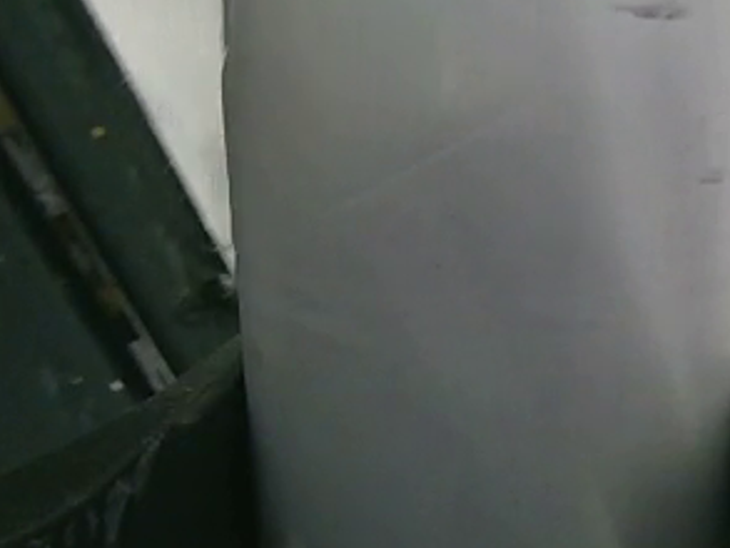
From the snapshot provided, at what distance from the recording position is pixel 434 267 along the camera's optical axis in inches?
3.77

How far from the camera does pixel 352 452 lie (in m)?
0.11

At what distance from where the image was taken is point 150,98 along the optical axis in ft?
0.64

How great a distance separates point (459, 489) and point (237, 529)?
3.2cm

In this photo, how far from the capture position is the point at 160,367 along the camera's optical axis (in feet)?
0.76

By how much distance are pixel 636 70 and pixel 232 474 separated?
67 millimetres

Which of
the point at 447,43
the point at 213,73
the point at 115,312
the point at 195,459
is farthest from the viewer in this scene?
the point at 115,312

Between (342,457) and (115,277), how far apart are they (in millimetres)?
126

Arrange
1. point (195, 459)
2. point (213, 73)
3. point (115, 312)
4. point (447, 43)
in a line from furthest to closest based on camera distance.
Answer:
point (115, 312)
point (213, 73)
point (195, 459)
point (447, 43)

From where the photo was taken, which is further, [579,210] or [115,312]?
[115,312]

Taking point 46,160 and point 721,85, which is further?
point 46,160

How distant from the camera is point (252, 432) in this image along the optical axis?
0.12 m

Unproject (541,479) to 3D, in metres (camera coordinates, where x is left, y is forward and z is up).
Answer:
(-0.019, 0.102, -0.021)

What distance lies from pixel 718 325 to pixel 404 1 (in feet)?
0.16

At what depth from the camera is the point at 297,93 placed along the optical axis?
0.10 metres

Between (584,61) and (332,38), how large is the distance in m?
0.02

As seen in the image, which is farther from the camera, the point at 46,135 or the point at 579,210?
the point at 46,135

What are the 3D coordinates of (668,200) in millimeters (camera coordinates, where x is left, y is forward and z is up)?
(-31, 95, 7)

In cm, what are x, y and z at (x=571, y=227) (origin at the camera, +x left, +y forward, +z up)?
(-2.0, 9.4, 0.4)

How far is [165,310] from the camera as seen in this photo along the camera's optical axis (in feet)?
0.73

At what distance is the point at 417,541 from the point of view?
10.7 cm

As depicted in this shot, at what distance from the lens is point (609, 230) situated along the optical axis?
94 mm
